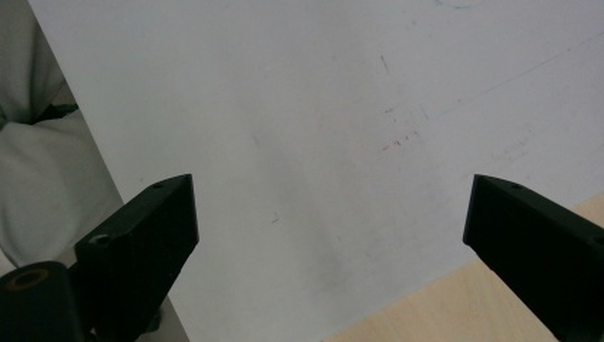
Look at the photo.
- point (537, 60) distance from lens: 10.6 in
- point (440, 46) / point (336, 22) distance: 3.6 in
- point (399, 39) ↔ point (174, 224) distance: 9.7 in
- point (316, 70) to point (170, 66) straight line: 4.6 in
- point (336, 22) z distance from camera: 10.1 in
